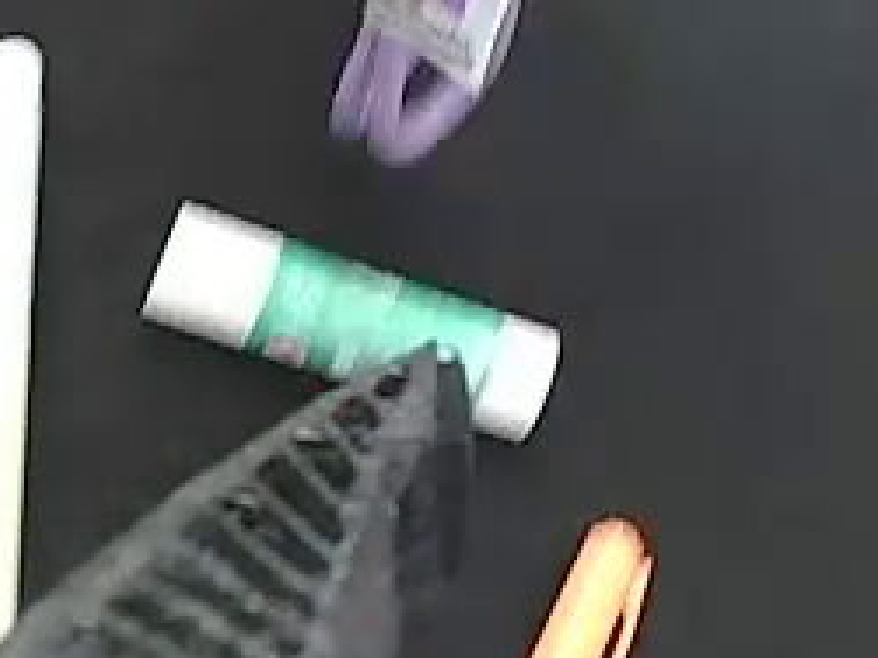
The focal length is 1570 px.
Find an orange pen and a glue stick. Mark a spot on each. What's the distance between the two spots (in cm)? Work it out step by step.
Orange pen: pixel (571, 645), depth ≈ 29.3 cm
Glue stick: pixel (355, 316), depth ≈ 30.6 cm
Difference in the image plane ≈ 7.3 cm
Depth difference = 30.6 - 29.3 = 1.3 cm
Distance = √(difference in the image plane² + depth difference²) = √(7.3² + 1.3²) = 7.4 cm
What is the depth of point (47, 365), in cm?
29.5
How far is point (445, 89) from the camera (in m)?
0.319
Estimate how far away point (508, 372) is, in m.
0.315
